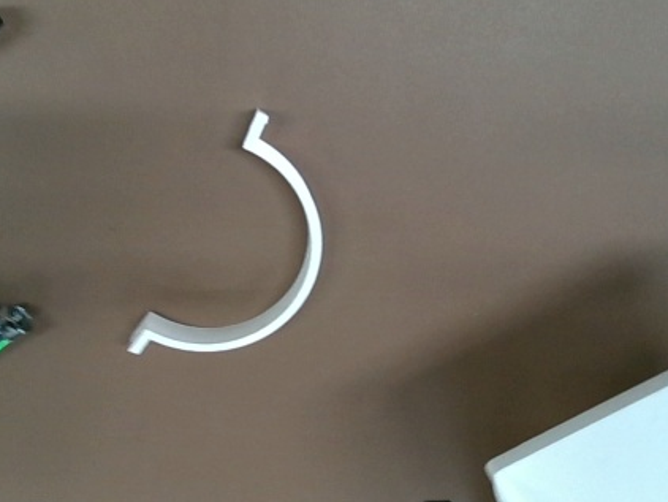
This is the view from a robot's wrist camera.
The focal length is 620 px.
**Question:** distance camera the spot at pixel column 334, row 193
**Answer:** Estimated at 17.2 in.

**Question:** distance camera the spot at pixel column 60, row 75
**Answer:** Estimated at 15.1 in.

**Question:** distance camera the spot at pixel column 184, row 67
**Answer:** Estimated at 15.5 in.

**Question:** distance camera the spot at pixel column 466, row 247
**Answer:** Estimated at 18.4 in.

